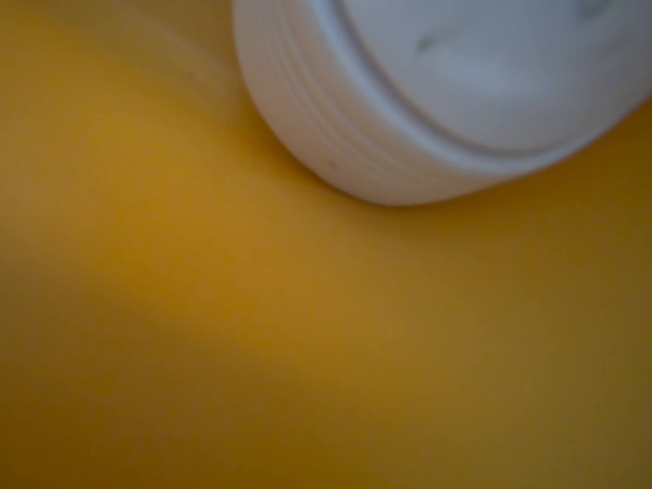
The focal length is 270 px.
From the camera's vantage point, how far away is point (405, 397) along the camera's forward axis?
0.07 meters

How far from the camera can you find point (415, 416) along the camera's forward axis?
0.224ft

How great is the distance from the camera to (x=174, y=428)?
50 mm

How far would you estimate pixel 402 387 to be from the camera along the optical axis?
6.9cm

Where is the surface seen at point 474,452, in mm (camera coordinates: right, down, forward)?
(35, 47, 72)

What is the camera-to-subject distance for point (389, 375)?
68 mm

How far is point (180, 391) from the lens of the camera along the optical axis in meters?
0.05

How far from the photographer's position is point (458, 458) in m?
0.07

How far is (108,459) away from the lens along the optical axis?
45 millimetres

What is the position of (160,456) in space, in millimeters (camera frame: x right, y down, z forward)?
(-31, 37, 48)

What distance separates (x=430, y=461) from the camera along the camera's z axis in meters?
0.07

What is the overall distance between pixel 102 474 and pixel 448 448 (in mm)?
73

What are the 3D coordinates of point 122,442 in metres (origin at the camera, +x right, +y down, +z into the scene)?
(-0.038, 0.034, 0.046)
